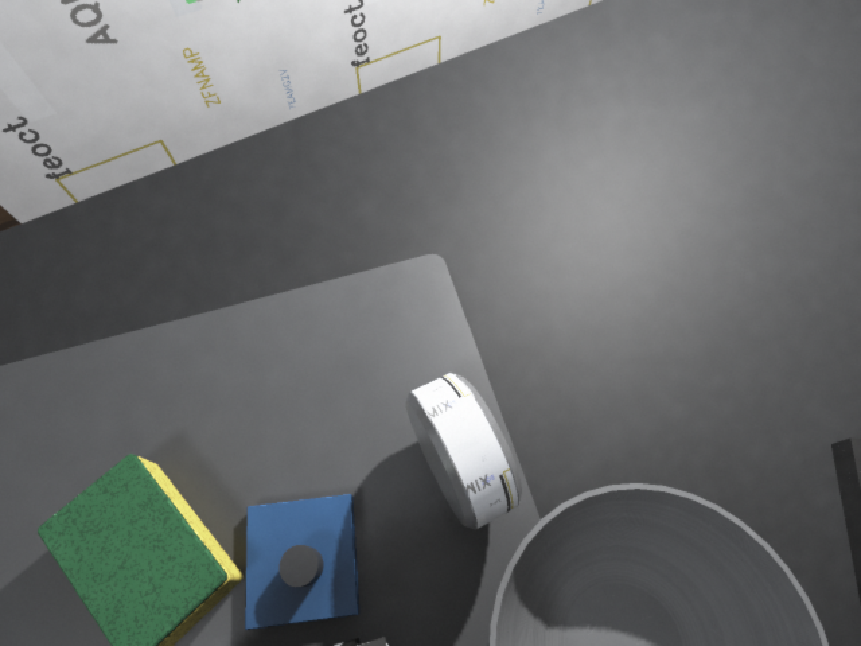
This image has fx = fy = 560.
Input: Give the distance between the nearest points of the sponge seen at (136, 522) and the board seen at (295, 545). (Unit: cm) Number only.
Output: 0.4
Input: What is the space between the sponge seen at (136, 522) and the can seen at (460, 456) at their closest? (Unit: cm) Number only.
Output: 12.8
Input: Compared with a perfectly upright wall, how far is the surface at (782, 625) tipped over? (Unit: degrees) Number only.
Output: 24
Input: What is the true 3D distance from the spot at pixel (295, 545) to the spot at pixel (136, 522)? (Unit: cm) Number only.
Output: 9.0
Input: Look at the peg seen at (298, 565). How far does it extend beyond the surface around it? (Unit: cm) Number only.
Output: 1.8
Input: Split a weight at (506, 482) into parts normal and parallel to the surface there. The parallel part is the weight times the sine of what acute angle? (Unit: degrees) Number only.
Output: 46
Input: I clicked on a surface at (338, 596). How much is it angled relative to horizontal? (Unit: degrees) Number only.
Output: 0
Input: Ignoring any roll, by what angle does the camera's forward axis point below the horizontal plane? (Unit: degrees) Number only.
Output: 65
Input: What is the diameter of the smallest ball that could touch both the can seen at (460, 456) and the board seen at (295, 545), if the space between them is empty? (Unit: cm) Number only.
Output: 5.1
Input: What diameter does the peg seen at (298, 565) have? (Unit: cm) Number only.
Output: 2.2
